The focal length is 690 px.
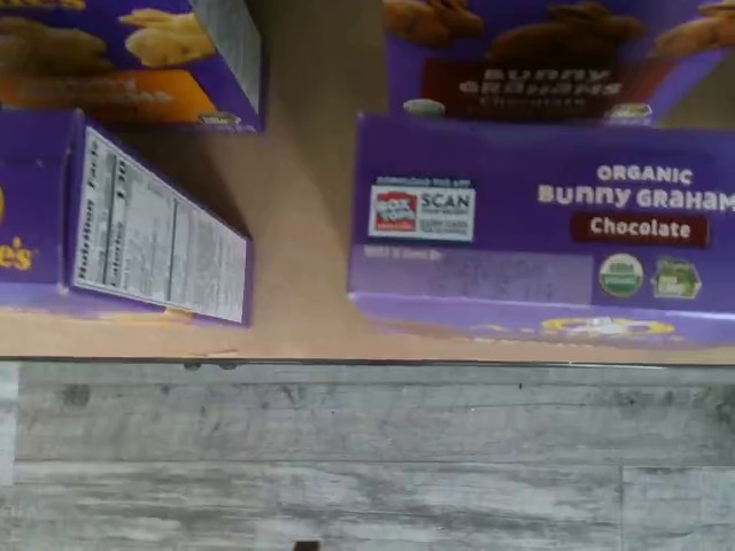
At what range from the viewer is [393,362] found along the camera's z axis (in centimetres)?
37.3

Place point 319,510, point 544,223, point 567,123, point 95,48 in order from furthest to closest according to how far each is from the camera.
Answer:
point 319,510
point 567,123
point 95,48
point 544,223

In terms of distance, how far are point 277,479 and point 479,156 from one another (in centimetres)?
31.2

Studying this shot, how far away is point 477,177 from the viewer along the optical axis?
16.4 cm

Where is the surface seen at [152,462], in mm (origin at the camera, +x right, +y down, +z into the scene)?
(-139, 107, 430)

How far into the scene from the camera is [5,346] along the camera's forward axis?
374 millimetres

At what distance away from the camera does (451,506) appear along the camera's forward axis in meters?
0.419

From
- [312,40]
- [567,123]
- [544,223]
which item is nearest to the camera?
[544,223]

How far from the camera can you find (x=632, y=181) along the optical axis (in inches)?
6.37

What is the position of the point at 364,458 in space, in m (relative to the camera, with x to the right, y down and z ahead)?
(-0.008, 0.104, 0.424)

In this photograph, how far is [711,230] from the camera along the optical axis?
0.524 ft

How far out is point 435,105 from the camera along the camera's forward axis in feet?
1.104

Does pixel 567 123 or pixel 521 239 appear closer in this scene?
pixel 521 239

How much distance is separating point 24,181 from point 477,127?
11.1cm

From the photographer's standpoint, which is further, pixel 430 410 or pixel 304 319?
pixel 430 410

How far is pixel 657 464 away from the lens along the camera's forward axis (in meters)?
0.416

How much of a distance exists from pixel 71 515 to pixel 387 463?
0.197m

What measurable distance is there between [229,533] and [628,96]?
33.0 centimetres

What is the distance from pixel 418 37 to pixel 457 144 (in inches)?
4.84

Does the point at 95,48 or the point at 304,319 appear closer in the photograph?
the point at 95,48

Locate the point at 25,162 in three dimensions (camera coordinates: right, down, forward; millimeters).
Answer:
(-86, -31, 170)

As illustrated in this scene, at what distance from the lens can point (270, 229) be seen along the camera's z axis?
37.0 centimetres

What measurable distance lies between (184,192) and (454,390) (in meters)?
0.231
